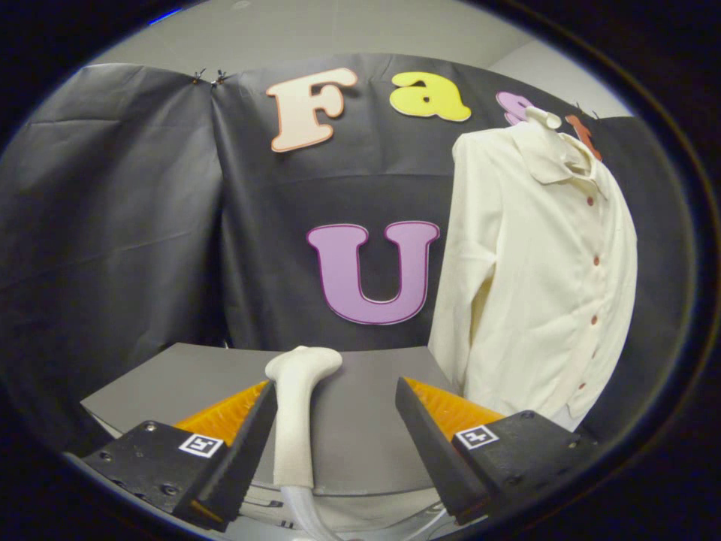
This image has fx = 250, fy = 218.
**Question:** Measure how far the shirt near x=534, y=270 and the point at x=194, y=427 are from each other. Tell me briefly.
**Answer:** Roughly 39.9 centimeters in a straight line.

**Question:** Looking at this photo, what's the depth of the shirt near x=534, y=270? Tell me briefly.
**Answer:** 29.0 centimeters.

**Question:** From where this photo was taken, how far away is the point at x=215, y=397? Tell me briefly.
**Answer:** It's about 25.6 centimeters away.

